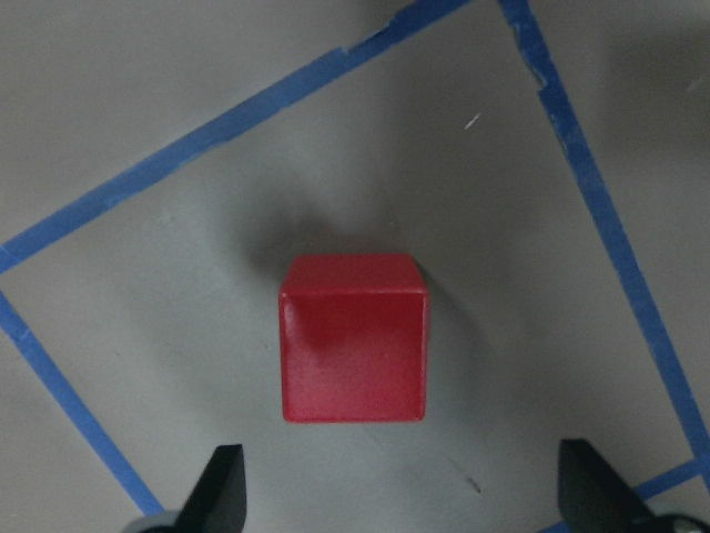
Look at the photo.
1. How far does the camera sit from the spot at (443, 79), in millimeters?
Looks like 196 millimeters.
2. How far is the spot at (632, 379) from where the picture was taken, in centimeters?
Around 22.9 centimeters.
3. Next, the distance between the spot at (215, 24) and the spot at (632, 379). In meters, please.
I'd say 0.227 meters.
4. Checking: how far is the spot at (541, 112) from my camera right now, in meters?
Its depth is about 0.199 meters.
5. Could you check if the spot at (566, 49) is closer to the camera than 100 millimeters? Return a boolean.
False
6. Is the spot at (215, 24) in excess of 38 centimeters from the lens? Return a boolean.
False
